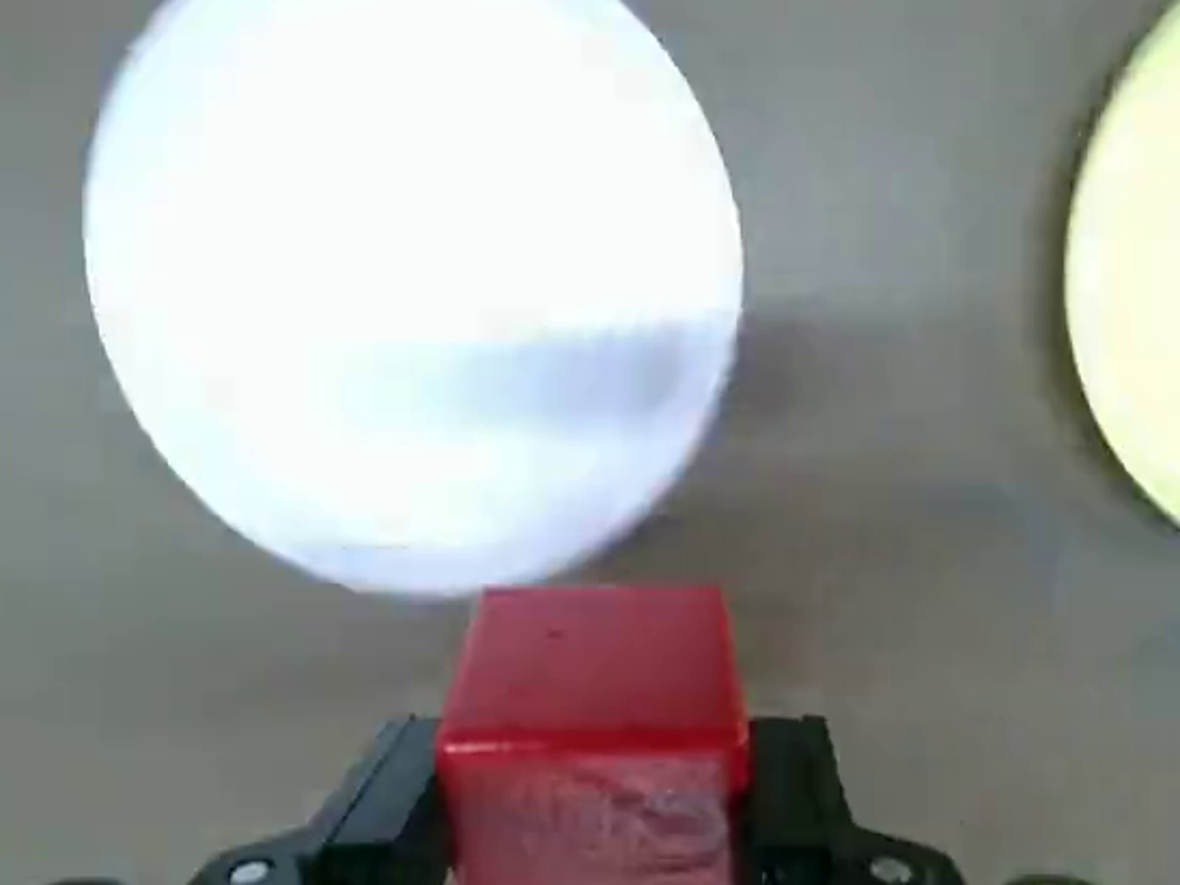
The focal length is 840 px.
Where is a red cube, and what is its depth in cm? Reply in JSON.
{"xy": [595, 761], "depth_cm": 12.0}
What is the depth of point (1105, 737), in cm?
27.5
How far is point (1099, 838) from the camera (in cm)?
28.3
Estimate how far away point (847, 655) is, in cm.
27.1
